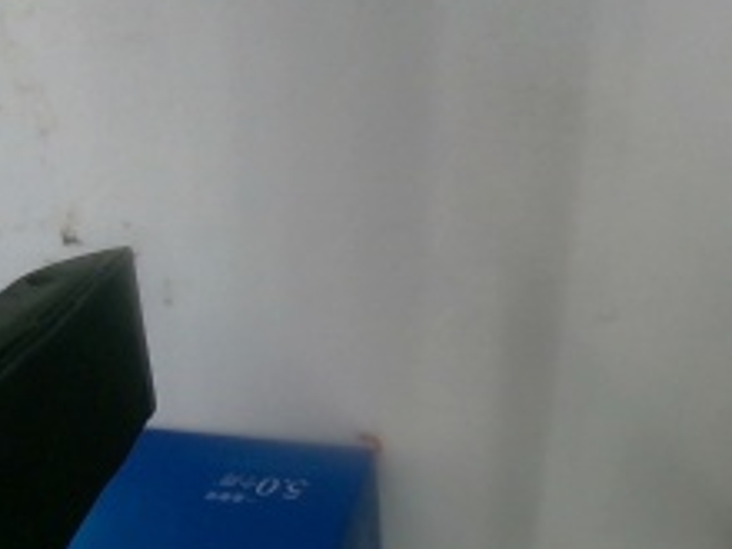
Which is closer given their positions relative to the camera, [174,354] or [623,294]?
[623,294]

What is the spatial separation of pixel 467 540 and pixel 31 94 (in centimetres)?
23.1

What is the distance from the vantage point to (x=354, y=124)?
0.235m

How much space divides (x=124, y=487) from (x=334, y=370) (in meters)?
0.084

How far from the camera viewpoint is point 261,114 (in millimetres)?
241

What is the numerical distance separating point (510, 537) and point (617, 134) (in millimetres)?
161

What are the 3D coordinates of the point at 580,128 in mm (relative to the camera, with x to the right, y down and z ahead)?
(67, -46, 219)

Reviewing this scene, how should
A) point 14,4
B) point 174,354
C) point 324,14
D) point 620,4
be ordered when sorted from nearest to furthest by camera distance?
1. point 620,4
2. point 324,14
3. point 14,4
4. point 174,354

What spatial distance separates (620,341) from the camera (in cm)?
24.1

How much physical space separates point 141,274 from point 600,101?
174 mm

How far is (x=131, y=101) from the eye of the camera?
0.250 meters

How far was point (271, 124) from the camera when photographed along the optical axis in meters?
0.242

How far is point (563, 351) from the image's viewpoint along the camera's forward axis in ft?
0.811

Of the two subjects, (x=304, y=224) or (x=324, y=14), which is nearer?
(x=324, y=14)

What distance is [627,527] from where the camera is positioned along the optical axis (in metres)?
0.268

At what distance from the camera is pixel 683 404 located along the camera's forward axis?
24.5 centimetres

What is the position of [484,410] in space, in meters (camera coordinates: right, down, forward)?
(0.044, 0.050, 0.263)

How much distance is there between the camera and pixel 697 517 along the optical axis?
0.853ft

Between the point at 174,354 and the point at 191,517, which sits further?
the point at 174,354

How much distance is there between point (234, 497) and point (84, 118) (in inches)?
5.55

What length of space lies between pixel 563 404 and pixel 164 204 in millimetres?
159

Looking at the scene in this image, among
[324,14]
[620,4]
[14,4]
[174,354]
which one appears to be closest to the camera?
[620,4]

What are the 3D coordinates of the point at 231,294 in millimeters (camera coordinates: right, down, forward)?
(-48, 7, 269)
